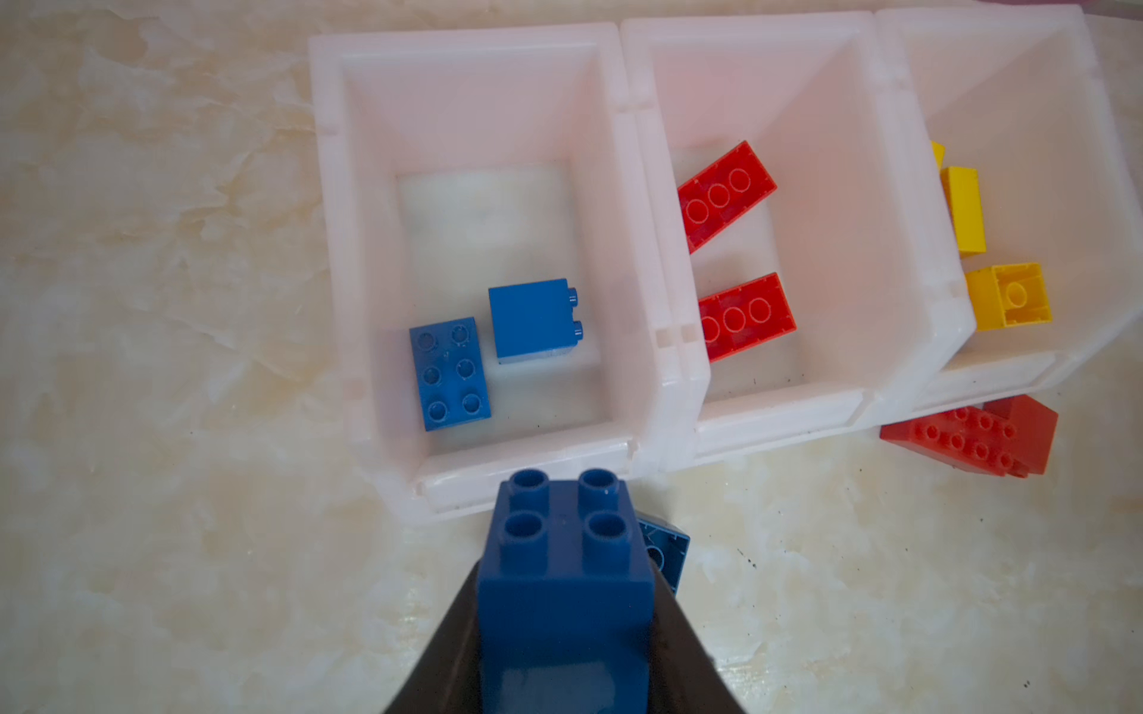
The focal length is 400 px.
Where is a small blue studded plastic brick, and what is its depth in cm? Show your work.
Pixel: (533, 325)
Opposite edges: (493, 326), (572, 314)
Size in the image = sqrt((572 - 493)^2 + (326 - 314)^2) = 80 px
True size ≈ 3.7 cm
Depth = focal length * true size / size in the image = 400 * 3.7 / 80 = 18.5 cm
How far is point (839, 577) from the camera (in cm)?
22.7
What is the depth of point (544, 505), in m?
0.09
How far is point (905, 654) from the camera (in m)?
0.23
